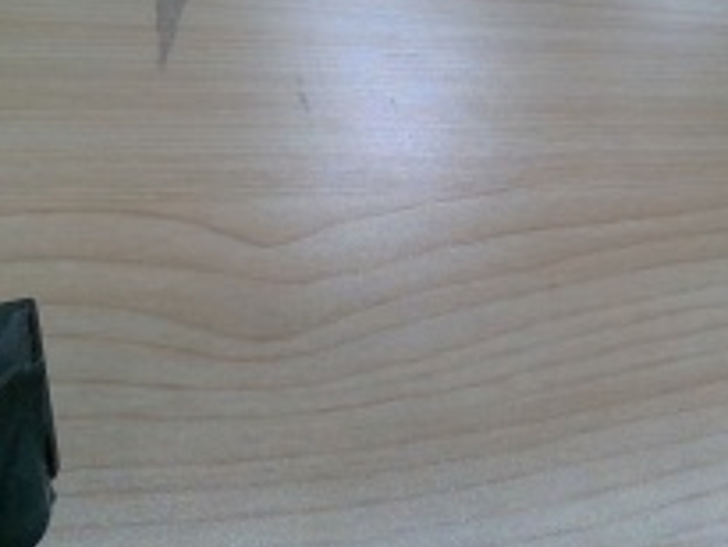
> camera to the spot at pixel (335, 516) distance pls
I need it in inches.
4.8
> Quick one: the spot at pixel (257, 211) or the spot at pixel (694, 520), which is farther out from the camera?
spot at pixel (257, 211)
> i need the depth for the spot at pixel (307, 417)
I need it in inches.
5.2
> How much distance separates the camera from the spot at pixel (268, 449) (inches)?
5.0
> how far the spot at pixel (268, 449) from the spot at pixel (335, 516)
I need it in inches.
0.6
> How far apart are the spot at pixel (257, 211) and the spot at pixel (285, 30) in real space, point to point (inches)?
2.9
